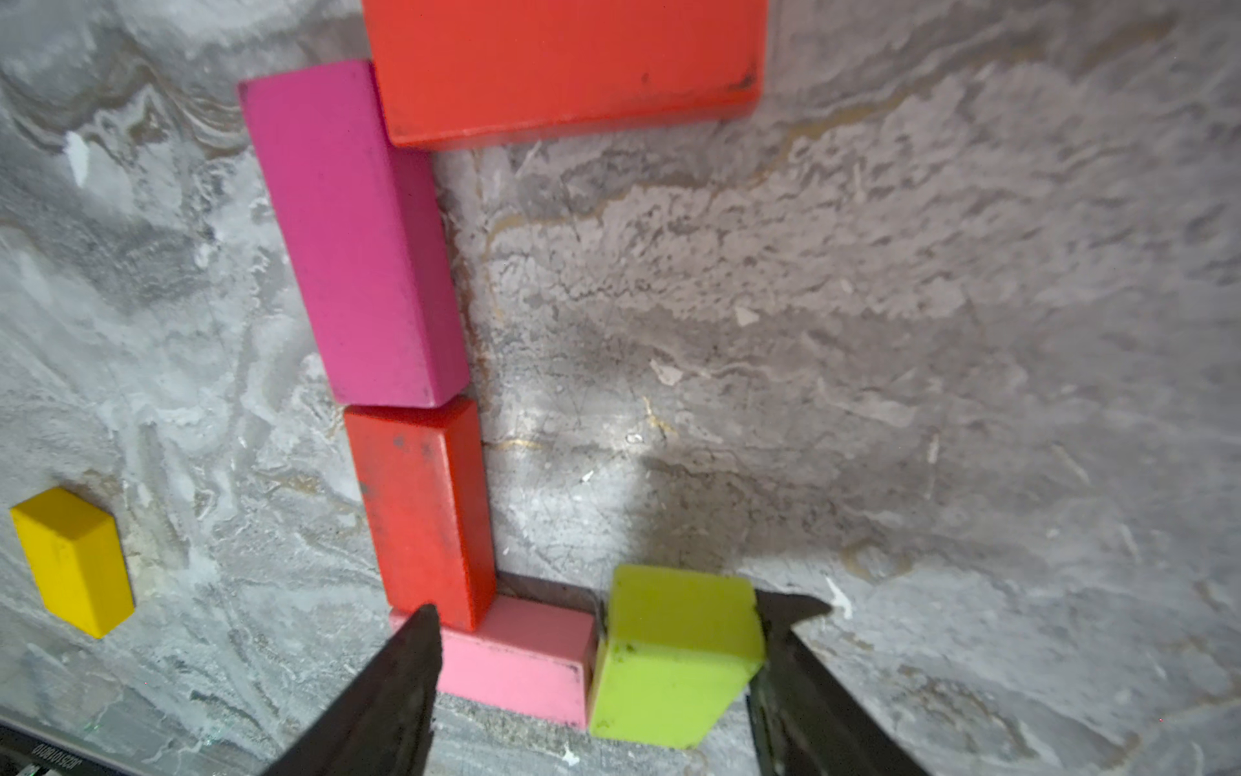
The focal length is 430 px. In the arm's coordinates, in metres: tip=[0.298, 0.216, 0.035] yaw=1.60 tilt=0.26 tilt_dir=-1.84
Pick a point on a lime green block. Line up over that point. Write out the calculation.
Lime green block: at (682, 653)
Where the gripper would land: (619, 553)
Offset right in the picture ≈ 0.018 m
Offset up in the picture ≈ 0.007 m, after correcting for the viewing angle (in raw pixels, the point is below the landing spot)
Picture right, in the arm's axes = (cos(yaw), sin(yaw)) = (cos(1.60), sin(1.60)) = (-0.029, 1.000)
Picture up, in the arm's axes = (-sin(yaw), cos(yaw)) = (-1.000, -0.029)
Move = offset right * picture right + offset up * picture up = 0.018 * (-0.029, 1.000) + 0.007 * (-1.000, -0.029) = (-0.008, 0.018) m
Target = tip + move = (0.298, 0.216) + (-0.008, 0.018) = (0.290, 0.234) m
Length of the move = sqrt((-0.008)^2 + 0.018^2) = 0.01970 m
Lined up already (within 0.02 m)? 0.01970 < 0.02, so yes
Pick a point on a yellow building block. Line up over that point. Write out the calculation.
Yellow building block: at (79, 524)
Where the gripper would land: (619, 553)
Offset right in the picture ≈ -0.205 m
Offset up in the picture ≈ -0.026 m, after correcting for the viewing angle (in raw pixels, the point is above the landing spot)
Picture right, in the arm's axes = (cos(yaw), sin(yaw)) = (cos(1.60), sin(1.60)) = (-0.029, 1.000)
Picture up, in the arm's axes = (-sin(yaw), cos(yaw)) = (-1.000, -0.029)
Move = offset right * picture right + offset up * picture up = -0.205 * (-0.029, 1.000) + (-0.026) * (-1.000, -0.029) = (0.032, -0.204) m
Target = tip + move = (0.298, 0.216) + (0.032, -0.204) = (0.330, 0.012) m
Length of the move = sqrt(0.032^2 + (-0.204)^2) = 0.206 m
Lined up already (within 0.02 m)? 0.206 >= 0.02, so no
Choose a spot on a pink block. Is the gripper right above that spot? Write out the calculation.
Pink block: at (351, 189)
Where the gripper would land: (619, 553)
Offset right in the picture ≈ -0.047 m
Offset up in the picture ≈ 0.083 m
Picture right, in the arm's axes = (cos(yaw), sin(yaw)) = (cos(1.60), sin(1.60)) = (-0.029, 1.000)
Picture up, in the arm's axes = (-sin(yaw), cos(yaw)) = (-1.000, -0.029)
Move = offset right * picture right + offset up * picture up = -0.047 * (-0.029, 1.000) + 0.083 * (-1.000, -0.029) = (-0.082, -0.049) m
Target = tip + move = (0.298, 0.216) + (-0.082, -0.049) = (0.216, 0.167) m
Length of the move = sqrt((-0.082)^2 + (-0.049)^2) = 0.096 m
Lined up (within 0.02 m)? 0.096 >= 0.02, so no
